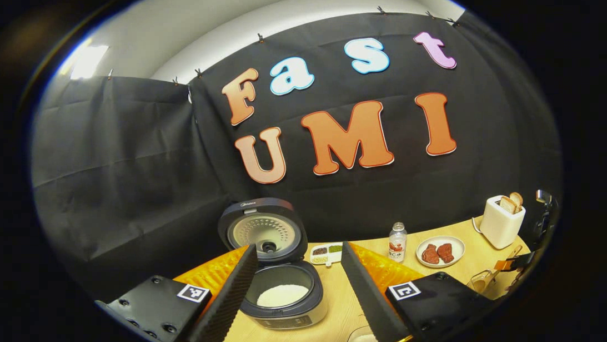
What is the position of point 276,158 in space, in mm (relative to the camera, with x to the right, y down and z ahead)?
(-139, -71, 895)

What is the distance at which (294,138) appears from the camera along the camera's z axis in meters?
0.831

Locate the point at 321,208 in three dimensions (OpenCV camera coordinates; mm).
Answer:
(88, 208, 851)

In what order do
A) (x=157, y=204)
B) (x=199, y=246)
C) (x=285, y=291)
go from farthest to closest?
1. (x=199, y=246)
2. (x=157, y=204)
3. (x=285, y=291)

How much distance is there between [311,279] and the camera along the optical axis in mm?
379

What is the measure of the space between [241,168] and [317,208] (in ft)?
1.715

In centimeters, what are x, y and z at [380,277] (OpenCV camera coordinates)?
(5.0, 7.7, 8.7)

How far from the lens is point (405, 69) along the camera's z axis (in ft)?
1.892

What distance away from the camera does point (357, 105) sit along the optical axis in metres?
0.690

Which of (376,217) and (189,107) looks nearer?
(376,217)

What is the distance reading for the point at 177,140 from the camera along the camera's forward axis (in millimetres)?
875

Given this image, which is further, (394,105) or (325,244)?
(325,244)

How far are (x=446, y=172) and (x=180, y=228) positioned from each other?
51.14 inches

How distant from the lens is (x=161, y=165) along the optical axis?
2.383 feet

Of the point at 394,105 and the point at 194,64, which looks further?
the point at 194,64

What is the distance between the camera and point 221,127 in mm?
1018

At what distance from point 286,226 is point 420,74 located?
875 millimetres

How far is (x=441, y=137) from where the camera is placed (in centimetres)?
58.2

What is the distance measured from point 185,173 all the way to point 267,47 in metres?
0.978

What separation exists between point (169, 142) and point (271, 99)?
664 mm

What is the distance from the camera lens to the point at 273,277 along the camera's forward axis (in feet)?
1.513

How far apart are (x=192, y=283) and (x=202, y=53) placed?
6.078 feet

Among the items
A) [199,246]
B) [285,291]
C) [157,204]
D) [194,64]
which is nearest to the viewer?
[285,291]
